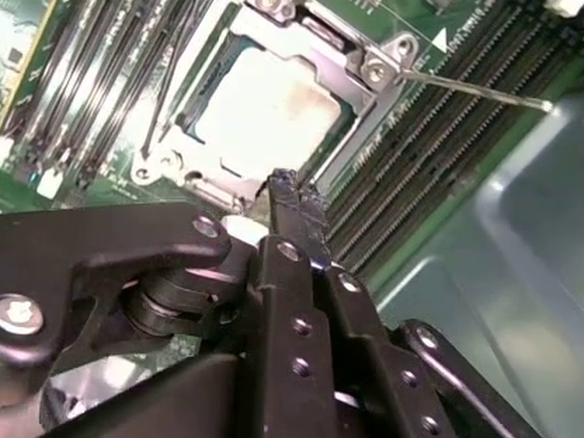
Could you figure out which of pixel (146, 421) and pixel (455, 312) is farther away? pixel (455, 312)
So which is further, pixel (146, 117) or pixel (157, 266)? pixel (146, 117)
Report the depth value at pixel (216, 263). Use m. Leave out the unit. 0.110
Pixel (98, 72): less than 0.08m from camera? no
